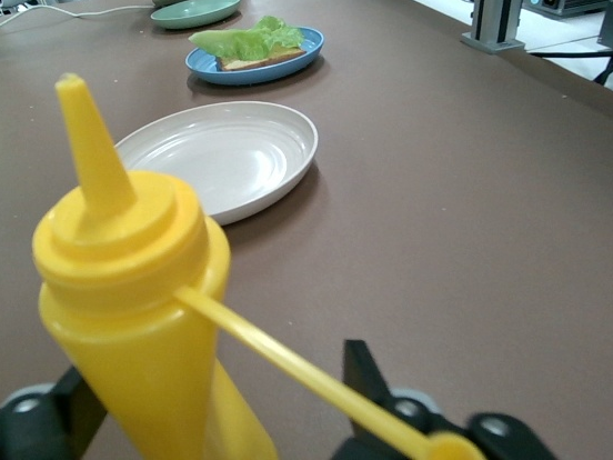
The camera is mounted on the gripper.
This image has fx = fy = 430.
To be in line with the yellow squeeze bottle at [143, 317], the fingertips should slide 1.6cm left.
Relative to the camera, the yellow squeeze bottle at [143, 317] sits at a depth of 9.4cm.
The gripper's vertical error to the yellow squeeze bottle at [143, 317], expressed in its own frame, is 4.1cm up.
